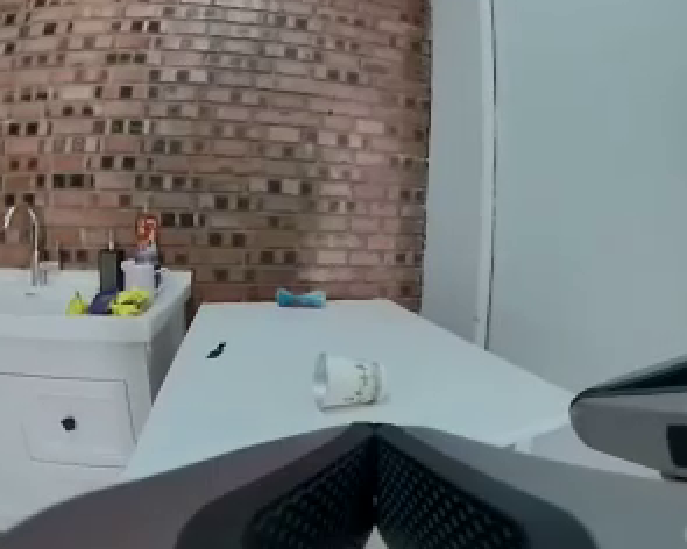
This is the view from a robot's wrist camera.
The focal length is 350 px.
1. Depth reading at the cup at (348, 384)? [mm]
approx. 446 mm
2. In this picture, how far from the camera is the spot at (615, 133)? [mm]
approx. 543 mm
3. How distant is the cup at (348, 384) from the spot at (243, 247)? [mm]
approx. 827 mm
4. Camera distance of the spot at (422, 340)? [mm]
approx. 750 mm
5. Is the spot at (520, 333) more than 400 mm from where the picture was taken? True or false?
true
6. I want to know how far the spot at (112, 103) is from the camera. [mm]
approx. 990 mm
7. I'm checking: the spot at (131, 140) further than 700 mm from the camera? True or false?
true
